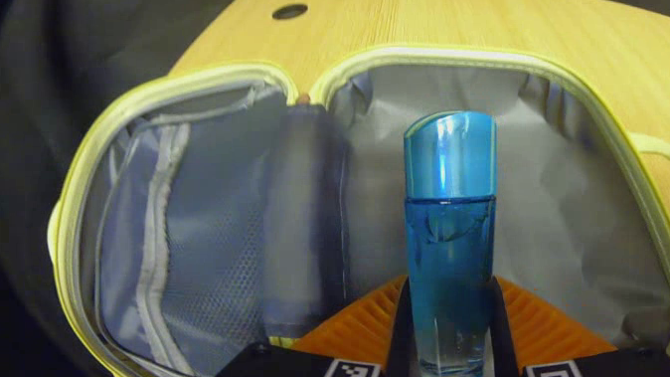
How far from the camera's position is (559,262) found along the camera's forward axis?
7.45 inches

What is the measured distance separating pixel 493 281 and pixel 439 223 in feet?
0.158

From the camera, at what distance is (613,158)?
16.9 cm

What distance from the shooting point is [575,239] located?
0.191m

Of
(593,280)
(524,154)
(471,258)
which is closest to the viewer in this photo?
(471,258)

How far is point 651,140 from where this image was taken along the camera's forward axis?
16.9cm

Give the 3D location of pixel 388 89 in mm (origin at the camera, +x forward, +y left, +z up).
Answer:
(271, -45, 101)

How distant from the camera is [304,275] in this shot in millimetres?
173

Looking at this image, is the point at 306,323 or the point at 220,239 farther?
the point at 220,239

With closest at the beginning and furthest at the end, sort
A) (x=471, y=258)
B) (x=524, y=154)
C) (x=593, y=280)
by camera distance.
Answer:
(x=471, y=258) < (x=593, y=280) < (x=524, y=154)

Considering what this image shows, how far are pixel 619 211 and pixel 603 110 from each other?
0.094 meters

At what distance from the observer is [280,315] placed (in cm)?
15.8

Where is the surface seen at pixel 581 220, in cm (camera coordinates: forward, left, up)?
(19.1, -18.4, -3.5)

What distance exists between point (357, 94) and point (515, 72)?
144 mm

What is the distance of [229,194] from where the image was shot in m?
0.254

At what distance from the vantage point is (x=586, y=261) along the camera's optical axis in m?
0.178

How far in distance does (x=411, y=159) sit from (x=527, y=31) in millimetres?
425

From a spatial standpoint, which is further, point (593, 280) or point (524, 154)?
point (524, 154)

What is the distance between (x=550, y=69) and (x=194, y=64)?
0.486 metres

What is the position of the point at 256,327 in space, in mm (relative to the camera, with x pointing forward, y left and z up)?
(194, 61, -105)

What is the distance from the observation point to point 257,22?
0.465 m

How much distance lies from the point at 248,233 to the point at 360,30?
1.135ft

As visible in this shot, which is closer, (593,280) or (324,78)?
(593,280)
